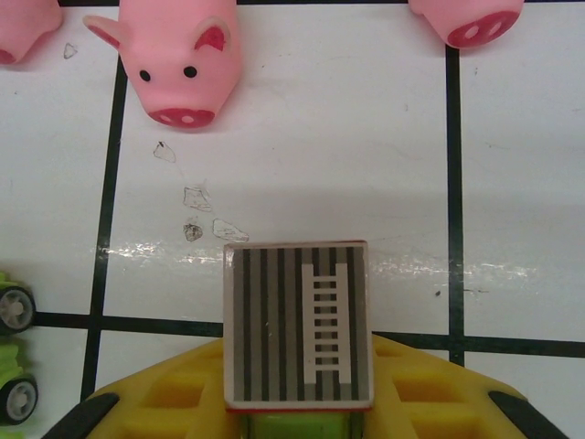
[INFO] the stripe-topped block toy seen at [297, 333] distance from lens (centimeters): 6.2
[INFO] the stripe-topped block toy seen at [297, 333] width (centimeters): 2.5
